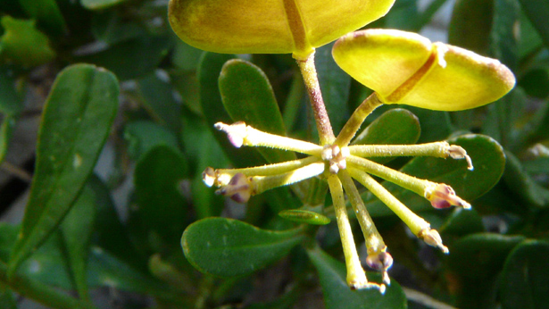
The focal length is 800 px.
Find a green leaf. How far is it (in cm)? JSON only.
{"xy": [66, 150], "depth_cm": 7.1}
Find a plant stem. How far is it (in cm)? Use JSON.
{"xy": [346, 235], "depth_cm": 5.1}
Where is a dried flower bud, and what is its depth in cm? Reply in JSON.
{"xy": [445, 197], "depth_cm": 5.1}
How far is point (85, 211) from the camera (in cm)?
8.2
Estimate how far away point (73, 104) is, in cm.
7.1
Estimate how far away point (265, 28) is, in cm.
5.3
